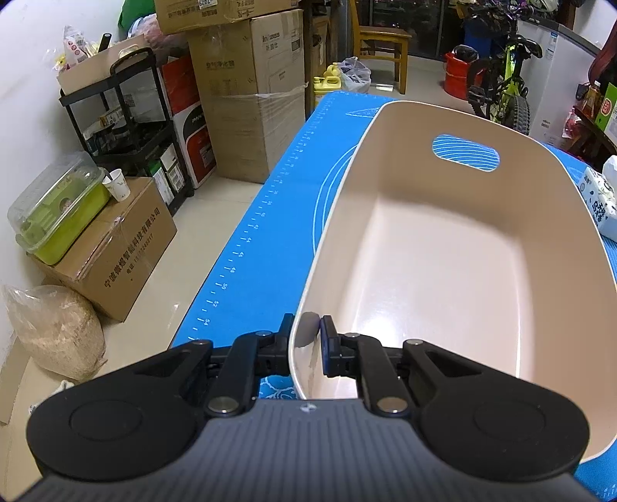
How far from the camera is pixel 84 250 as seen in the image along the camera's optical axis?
59.1cm

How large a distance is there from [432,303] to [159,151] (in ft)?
3.086

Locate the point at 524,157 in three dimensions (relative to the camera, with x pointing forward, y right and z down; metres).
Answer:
(0.238, 0.232, -0.102)

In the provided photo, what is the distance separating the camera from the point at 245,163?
102.4cm

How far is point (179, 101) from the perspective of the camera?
80.9 cm

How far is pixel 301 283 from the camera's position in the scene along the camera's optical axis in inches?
10.44

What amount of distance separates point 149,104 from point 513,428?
1.082 metres

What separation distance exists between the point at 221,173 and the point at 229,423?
1162 mm

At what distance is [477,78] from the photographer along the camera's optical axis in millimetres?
1263

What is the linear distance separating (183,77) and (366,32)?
1287 mm

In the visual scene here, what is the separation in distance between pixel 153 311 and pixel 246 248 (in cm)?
62.4

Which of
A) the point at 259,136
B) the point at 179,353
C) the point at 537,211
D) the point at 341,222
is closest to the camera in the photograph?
the point at 179,353

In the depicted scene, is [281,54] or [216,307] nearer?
[216,307]

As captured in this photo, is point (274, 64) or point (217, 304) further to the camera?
point (274, 64)

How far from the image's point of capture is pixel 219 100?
0.835m

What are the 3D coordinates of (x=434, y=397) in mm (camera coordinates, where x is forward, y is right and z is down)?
(59, 30, 35)

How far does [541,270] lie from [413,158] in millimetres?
187

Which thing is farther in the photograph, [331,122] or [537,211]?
[331,122]

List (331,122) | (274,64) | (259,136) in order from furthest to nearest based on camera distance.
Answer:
(259,136)
(274,64)
(331,122)

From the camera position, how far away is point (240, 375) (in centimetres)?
7.2

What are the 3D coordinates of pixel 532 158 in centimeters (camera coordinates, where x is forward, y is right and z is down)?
(23.0, 23.9, -10.0)

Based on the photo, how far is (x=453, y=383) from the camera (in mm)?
63

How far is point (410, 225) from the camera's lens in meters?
0.305
